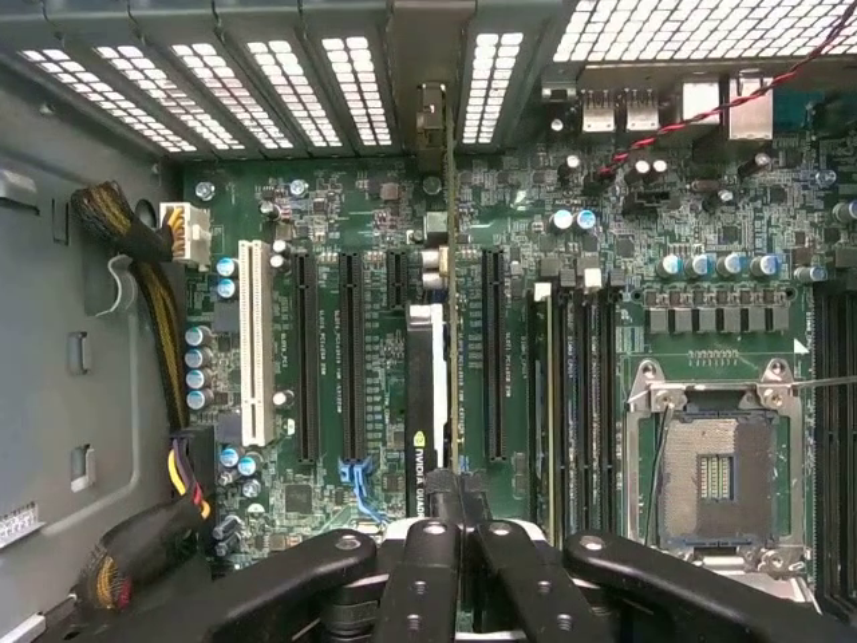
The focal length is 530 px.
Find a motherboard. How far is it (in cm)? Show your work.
Location: (533, 322)
Endpoints: (188, 356), (834, 356)
Apparent size = 834 - 188 = 646 px
Physical size ≈ 27.9 cm
Depth = focal length * physical size / apparent size = 530 * 27.9 / 646 = 22.9 cm
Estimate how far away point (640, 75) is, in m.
0.20
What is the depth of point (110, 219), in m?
0.17
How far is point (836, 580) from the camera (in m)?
0.23
